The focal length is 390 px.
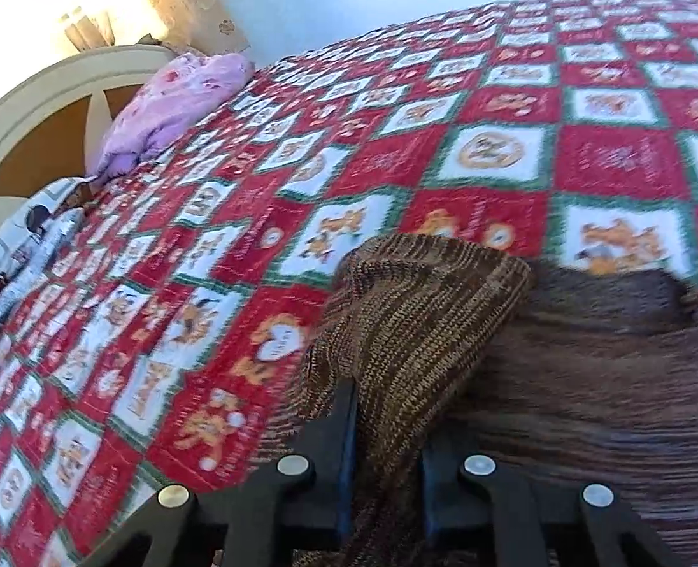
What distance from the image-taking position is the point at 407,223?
0.259 m

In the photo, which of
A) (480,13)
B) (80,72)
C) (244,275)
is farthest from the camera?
(80,72)

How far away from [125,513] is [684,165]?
439 millimetres

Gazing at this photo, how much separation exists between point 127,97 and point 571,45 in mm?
1530

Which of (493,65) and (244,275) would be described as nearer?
(244,275)

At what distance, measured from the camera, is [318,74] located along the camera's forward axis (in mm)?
798

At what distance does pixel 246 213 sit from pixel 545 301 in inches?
13.05

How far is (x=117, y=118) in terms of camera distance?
112.2 cm

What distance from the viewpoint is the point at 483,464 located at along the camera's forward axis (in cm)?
7.1

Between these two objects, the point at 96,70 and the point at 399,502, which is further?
the point at 96,70

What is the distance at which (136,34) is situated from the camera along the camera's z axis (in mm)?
1285

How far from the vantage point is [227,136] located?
72.2 centimetres

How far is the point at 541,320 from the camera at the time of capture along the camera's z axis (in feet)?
0.537

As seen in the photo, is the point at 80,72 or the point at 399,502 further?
the point at 80,72

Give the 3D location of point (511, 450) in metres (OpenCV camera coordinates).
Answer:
(0.058, 0.061, 0.123)

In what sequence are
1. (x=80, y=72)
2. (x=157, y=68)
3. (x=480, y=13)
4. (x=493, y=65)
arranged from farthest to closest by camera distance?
(x=157, y=68) > (x=80, y=72) > (x=480, y=13) > (x=493, y=65)

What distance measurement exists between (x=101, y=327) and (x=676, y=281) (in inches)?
20.00

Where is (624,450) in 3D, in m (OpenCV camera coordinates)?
(0.096, 0.060, 0.104)

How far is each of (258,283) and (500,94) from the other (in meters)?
0.295

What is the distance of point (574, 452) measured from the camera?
0.369 ft

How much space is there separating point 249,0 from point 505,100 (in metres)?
2.171

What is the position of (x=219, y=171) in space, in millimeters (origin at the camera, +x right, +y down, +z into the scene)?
(-196, -166, 547)

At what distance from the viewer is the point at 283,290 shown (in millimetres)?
273
